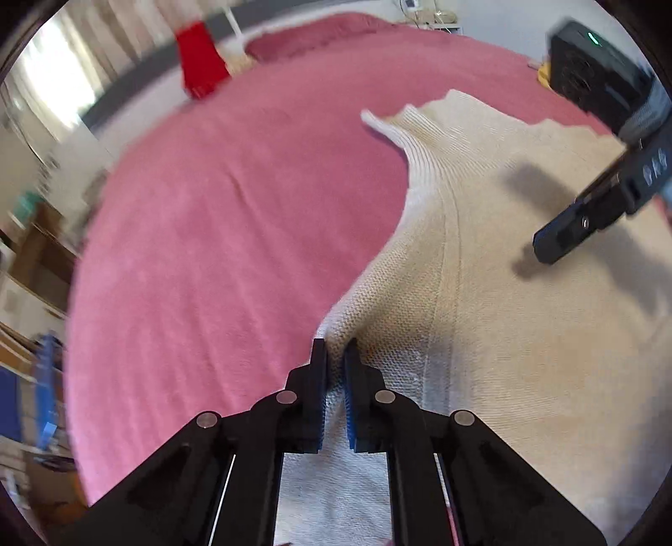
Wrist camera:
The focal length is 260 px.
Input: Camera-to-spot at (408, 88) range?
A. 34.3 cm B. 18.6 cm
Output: A.
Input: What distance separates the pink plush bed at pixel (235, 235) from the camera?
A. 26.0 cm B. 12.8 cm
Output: A.
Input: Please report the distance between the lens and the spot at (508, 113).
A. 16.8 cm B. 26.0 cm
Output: B.
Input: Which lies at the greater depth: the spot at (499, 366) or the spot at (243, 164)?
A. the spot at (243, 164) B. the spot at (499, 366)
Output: A.
